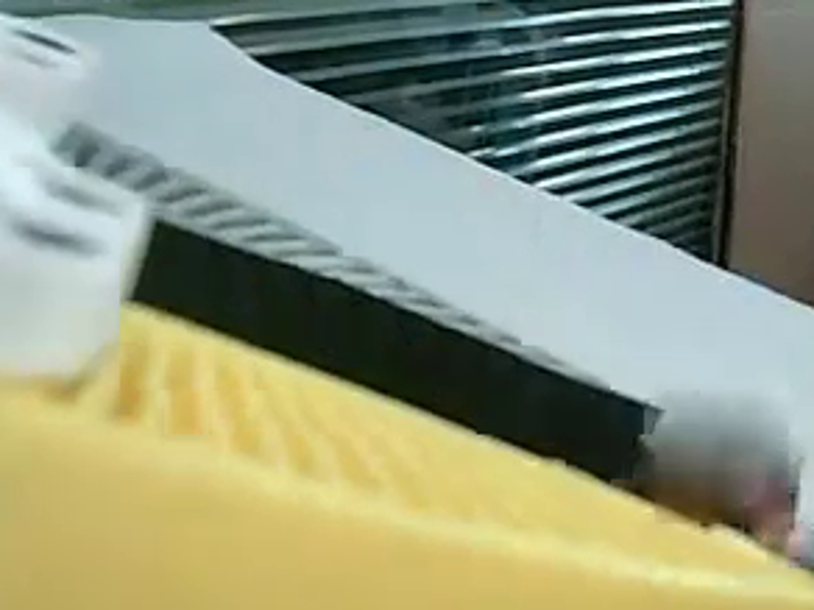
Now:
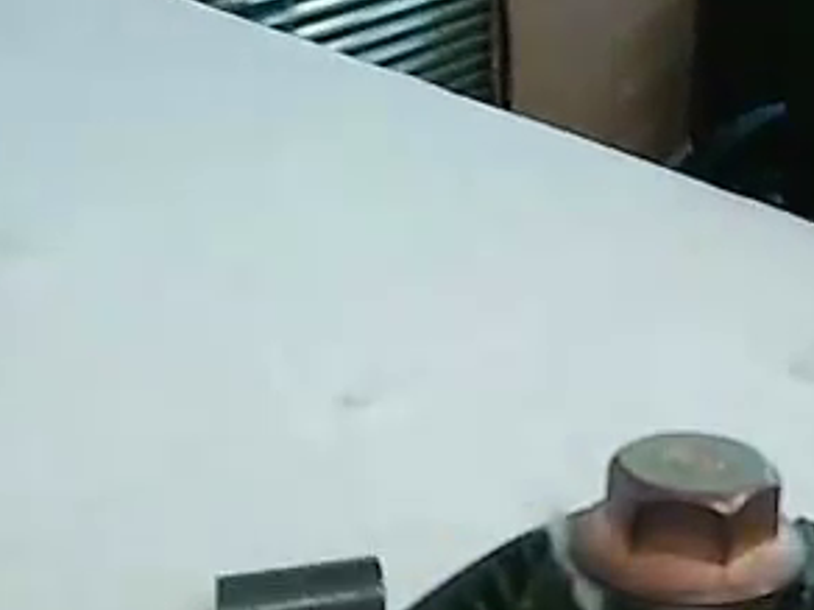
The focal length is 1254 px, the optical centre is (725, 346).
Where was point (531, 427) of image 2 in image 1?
hidden
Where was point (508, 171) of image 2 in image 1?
[743, 336]
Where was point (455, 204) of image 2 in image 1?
[693, 365]
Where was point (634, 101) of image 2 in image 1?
out of view
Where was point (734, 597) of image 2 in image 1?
moved
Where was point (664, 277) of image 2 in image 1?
out of view
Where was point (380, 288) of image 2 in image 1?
hidden
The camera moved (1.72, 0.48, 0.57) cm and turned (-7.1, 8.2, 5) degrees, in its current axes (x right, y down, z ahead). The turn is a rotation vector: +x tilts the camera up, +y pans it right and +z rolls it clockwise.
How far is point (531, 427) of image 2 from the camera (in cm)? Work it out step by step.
In image 1: hidden, so can't triangulate
Depth ~ 36.4 cm
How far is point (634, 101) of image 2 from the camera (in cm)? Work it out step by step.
In image 1: out of view, so can't triangulate
Depth ~ 180.0 cm
